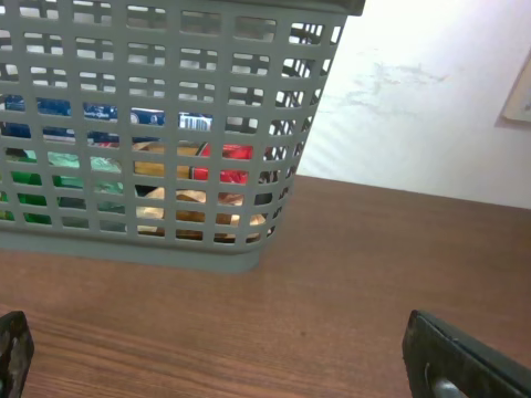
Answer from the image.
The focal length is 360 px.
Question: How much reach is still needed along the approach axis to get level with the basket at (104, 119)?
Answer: About 206 mm.

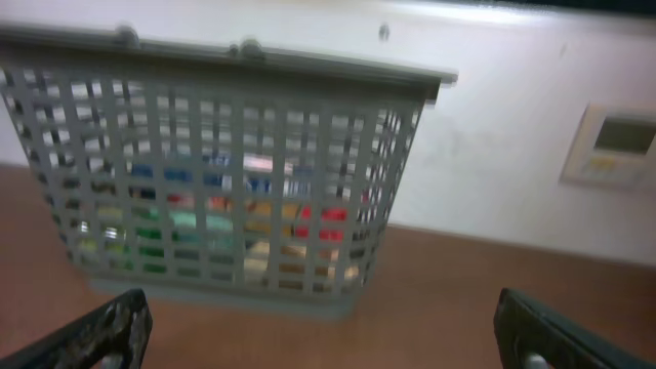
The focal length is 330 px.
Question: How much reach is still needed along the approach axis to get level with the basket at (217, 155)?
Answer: About 204 mm.

